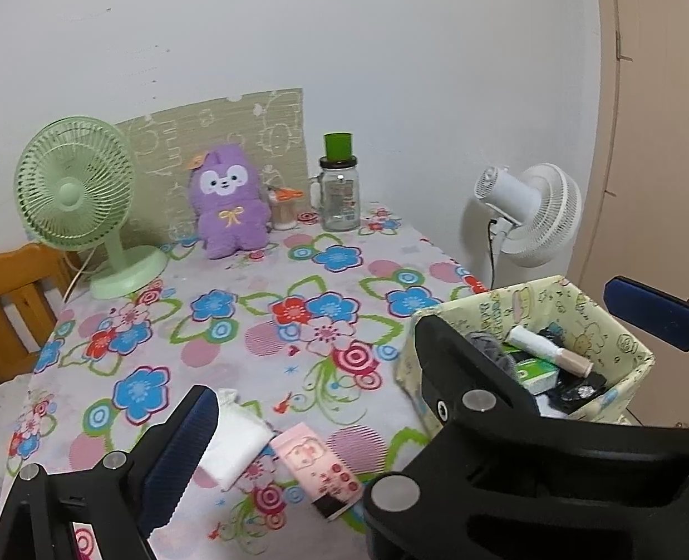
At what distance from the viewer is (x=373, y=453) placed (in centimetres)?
27.6

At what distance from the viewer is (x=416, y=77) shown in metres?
0.689

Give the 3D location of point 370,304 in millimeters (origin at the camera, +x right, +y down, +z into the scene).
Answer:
(36, 34, 463)

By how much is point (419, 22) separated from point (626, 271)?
3.430ft

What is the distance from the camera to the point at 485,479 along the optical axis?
0.168 feet

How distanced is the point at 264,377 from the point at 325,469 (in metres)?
0.136

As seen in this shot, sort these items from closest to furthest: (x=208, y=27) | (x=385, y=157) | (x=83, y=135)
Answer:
(x=83, y=135)
(x=208, y=27)
(x=385, y=157)

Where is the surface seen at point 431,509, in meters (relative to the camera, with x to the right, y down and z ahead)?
(0.014, 0.036, 0.044)

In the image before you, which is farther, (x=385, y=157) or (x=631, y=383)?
(x=385, y=157)

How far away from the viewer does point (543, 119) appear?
85.5 cm

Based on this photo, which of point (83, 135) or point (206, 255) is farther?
point (206, 255)

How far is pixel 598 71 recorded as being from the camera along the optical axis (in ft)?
2.637

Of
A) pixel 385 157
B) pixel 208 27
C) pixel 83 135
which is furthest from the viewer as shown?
pixel 385 157

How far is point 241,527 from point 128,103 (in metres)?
0.713

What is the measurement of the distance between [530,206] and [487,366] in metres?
0.819

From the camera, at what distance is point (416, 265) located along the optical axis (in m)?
0.547

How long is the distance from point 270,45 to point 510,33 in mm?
647

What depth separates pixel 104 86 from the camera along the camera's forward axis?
468mm

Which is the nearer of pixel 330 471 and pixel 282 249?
pixel 330 471

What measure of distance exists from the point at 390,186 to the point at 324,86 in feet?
0.966

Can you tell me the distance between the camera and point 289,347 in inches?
15.57

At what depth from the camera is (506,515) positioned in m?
0.040

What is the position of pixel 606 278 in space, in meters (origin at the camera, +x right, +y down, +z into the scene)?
(0.988, -0.019, 1.015)
